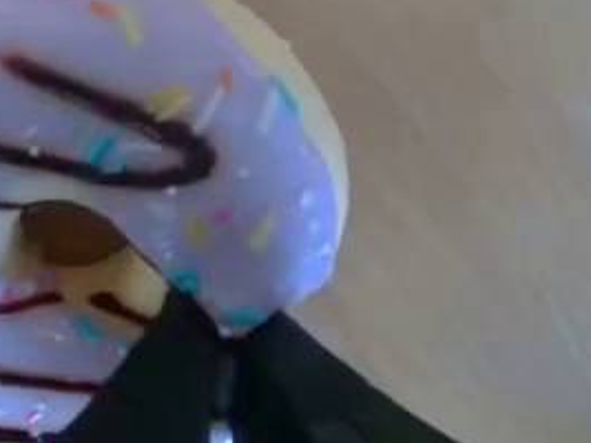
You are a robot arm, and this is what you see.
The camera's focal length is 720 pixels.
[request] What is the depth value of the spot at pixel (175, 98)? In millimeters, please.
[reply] 86 mm
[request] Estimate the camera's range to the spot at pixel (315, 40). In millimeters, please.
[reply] 115 mm
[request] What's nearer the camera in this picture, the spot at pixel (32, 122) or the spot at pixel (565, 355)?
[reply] the spot at pixel (32, 122)
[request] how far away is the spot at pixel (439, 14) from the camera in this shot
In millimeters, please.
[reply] 117 mm
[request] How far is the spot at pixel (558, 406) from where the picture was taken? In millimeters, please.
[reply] 153 mm
